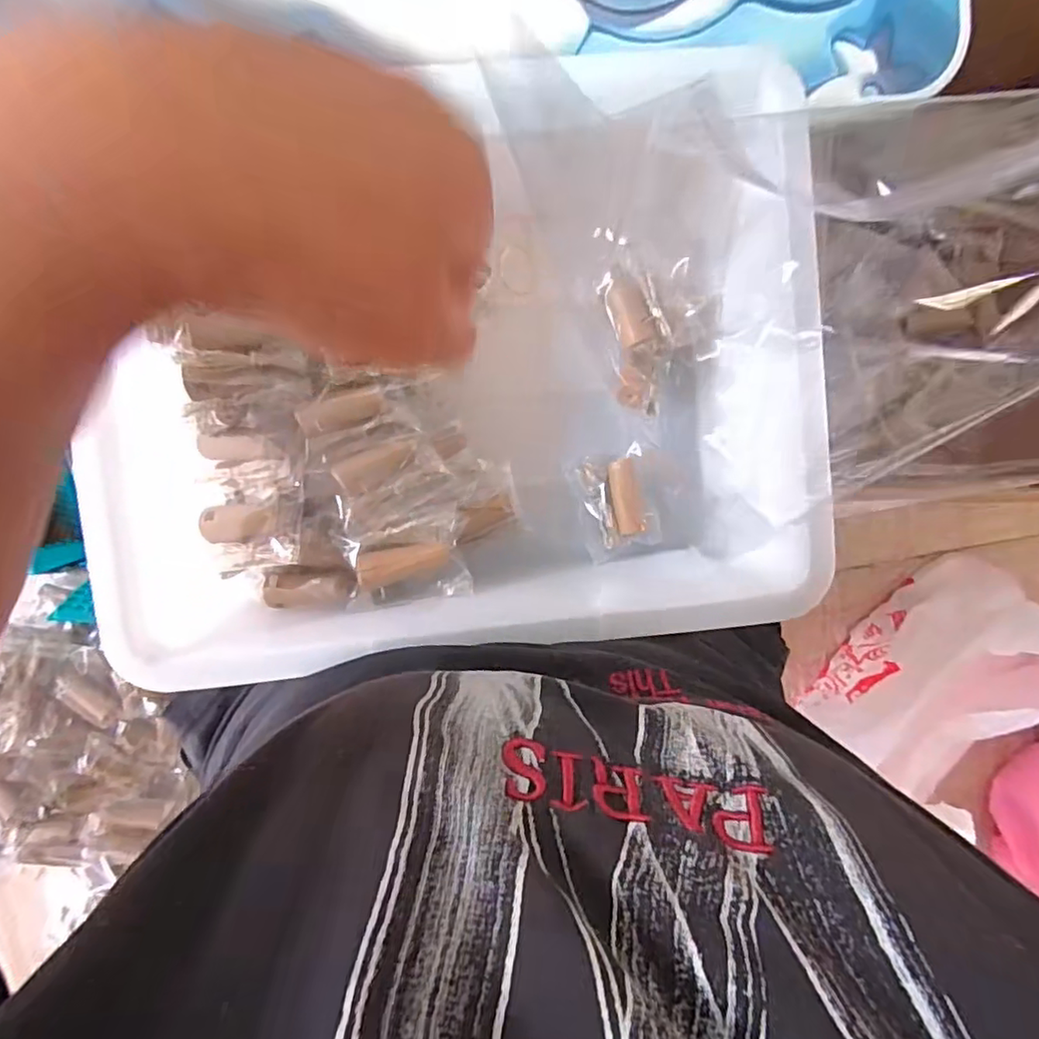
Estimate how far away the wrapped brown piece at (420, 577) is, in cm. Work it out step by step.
Edges: (355, 586), (468, 570)
Actual size: about 6.8 cm
Apparent size = sqrt((468 - 355)^2 + (586 - 570)^2) = 114 px
Focal length: about 600 px
Depth = focal length * actual size / apparent size = 600 * 6.8 / 114 = 35.8 cm
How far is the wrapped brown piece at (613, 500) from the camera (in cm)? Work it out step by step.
Edges: (608, 458), (627, 555)
Actual size: about 6.7 cm
Apparent size = sqrt((627 - 608)^2 + (555 - 458)^2) = 99 px
Depth = focal length * actual size / apparent size = 600 * 6.7 / 99 = 40.6 cm
